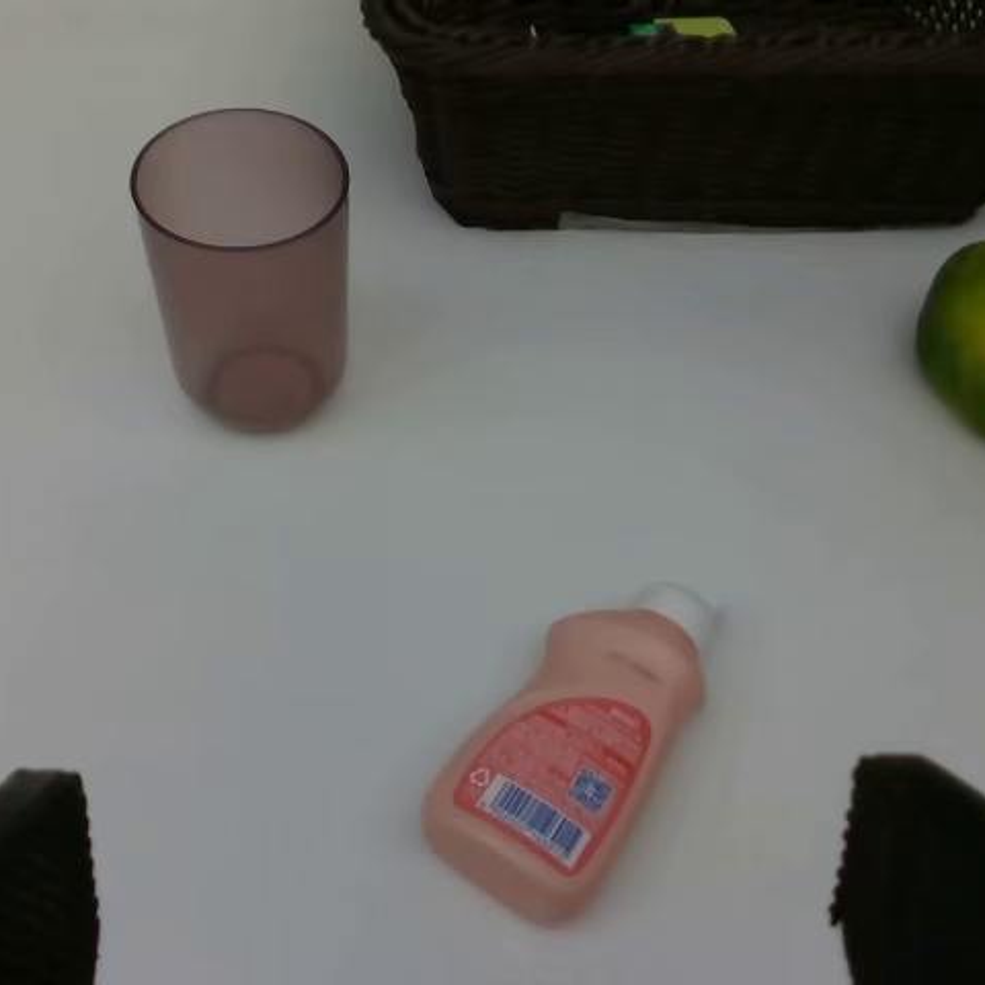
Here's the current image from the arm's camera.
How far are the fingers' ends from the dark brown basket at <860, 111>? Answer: 16.6 in.
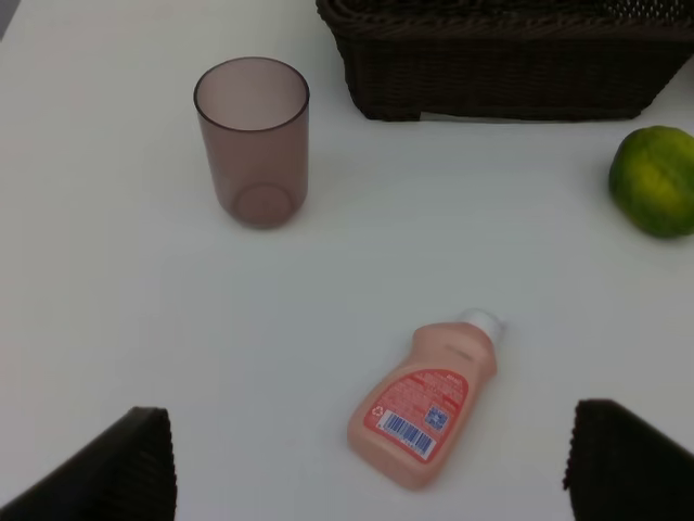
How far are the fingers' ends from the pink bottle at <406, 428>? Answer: 9.4 in.
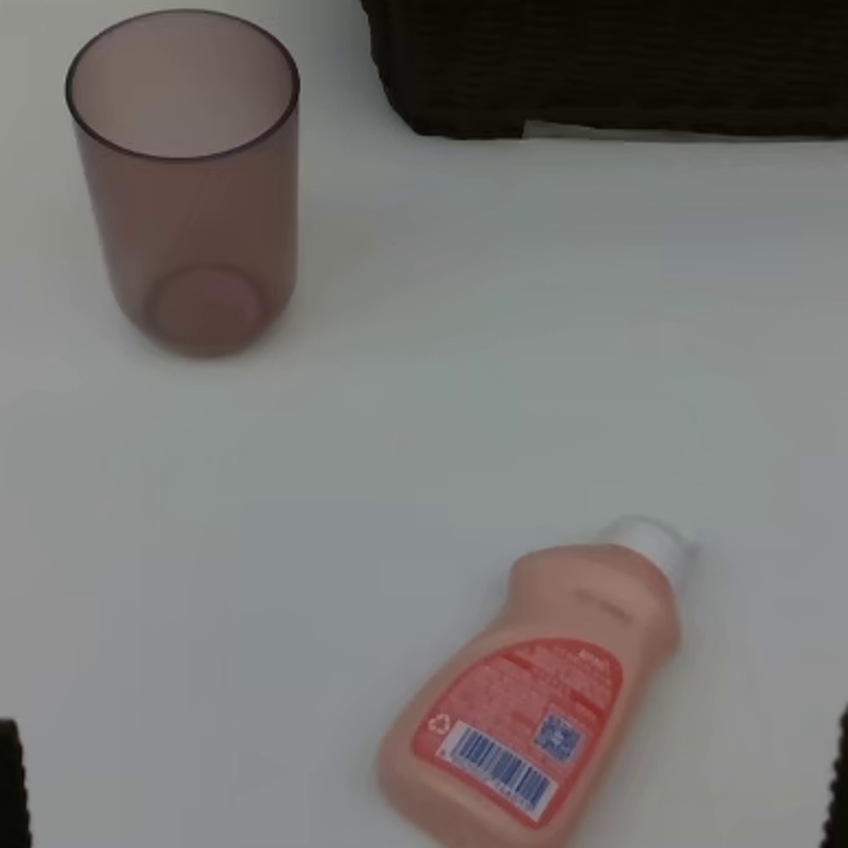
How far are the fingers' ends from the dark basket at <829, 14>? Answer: 16.5 in.
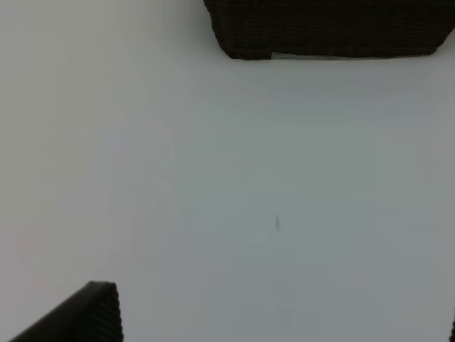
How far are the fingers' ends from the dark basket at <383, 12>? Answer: 16.4 in.
